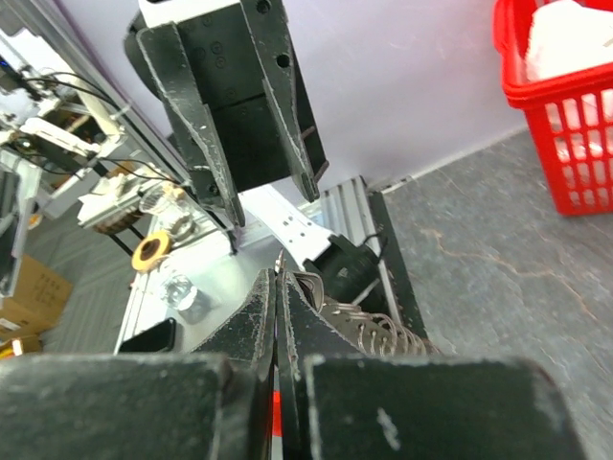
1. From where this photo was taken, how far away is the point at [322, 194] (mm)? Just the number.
866
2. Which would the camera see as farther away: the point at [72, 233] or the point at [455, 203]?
point at [72, 233]
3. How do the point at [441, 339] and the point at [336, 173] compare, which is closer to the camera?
point at [441, 339]
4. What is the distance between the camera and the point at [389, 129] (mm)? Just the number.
772
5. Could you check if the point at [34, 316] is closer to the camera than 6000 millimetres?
yes
